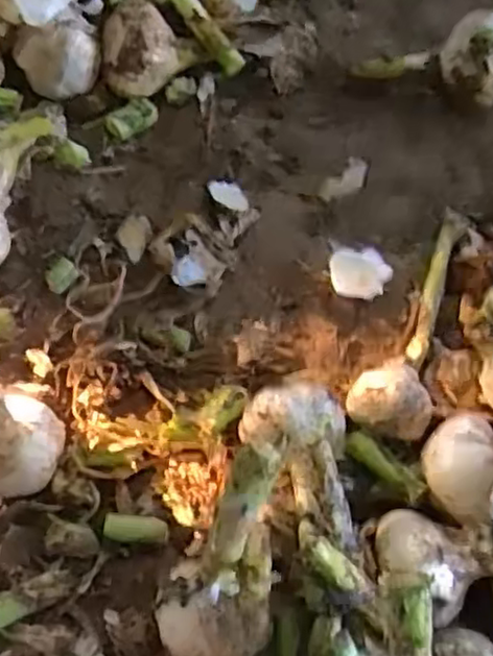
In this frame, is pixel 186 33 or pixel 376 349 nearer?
pixel 376 349

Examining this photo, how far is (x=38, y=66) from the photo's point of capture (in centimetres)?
47.9

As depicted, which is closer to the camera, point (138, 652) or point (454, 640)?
point (454, 640)

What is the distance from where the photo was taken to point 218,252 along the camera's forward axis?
449 millimetres

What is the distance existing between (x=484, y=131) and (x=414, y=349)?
0.578 ft

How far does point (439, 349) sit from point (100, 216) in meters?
0.235

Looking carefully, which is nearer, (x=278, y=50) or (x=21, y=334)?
(x=21, y=334)

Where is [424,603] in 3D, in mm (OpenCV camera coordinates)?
(65, 101, 258)

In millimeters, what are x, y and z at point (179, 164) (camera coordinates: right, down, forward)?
(-46, -112, 480)

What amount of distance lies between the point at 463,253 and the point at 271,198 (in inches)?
5.03

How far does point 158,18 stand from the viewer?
0.474m

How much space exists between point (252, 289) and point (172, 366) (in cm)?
7.1

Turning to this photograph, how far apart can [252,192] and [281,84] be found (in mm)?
89

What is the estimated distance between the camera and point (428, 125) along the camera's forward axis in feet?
1.601

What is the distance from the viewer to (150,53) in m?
0.471

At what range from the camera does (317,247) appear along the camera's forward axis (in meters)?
0.447

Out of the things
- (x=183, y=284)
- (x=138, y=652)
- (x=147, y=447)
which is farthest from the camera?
(x=183, y=284)

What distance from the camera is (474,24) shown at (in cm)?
45.9

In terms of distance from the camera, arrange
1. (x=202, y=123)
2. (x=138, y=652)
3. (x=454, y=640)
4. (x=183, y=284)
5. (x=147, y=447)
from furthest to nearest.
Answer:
(x=202, y=123) → (x=183, y=284) → (x=147, y=447) → (x=138, y=652) → (x=454, y=640)

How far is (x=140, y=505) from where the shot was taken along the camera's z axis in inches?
15.35

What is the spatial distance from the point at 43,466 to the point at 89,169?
0.214 m

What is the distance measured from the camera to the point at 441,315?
43.5 centimetres

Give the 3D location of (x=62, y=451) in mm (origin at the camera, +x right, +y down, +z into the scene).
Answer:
(-102, 68, 383)
